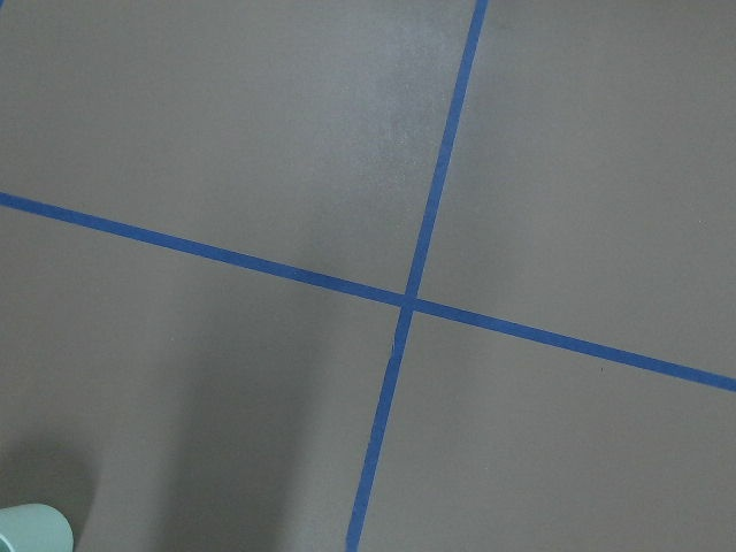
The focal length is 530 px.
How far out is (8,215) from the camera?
16.41 inches

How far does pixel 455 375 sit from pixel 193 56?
344 millimetres

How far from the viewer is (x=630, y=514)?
1.324ft

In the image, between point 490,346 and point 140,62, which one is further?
point 140,62

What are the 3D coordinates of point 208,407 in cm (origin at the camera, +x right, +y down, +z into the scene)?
(-12.0, 10.1, 39.9)

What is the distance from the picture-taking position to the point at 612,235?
0.444 m

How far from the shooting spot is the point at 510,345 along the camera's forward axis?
422 mm

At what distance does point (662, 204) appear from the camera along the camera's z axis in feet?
1.481

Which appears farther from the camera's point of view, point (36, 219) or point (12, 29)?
point (12, 29)

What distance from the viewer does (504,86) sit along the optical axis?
463mm

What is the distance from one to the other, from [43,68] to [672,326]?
563mm

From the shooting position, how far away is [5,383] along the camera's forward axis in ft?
1.291

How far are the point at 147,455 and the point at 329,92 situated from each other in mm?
323

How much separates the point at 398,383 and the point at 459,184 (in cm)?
17.1

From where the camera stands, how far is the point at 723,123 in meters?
0.470

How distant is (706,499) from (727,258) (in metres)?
0.196

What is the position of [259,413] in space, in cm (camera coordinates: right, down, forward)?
(-8.2, 10.5, 40.1)

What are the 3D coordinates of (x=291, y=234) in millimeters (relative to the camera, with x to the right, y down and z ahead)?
(-62, -32, 428)

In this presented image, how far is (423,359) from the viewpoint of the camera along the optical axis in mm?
416

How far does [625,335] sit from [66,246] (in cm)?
45.0

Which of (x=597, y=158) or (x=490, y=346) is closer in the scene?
(x=490, y=346)
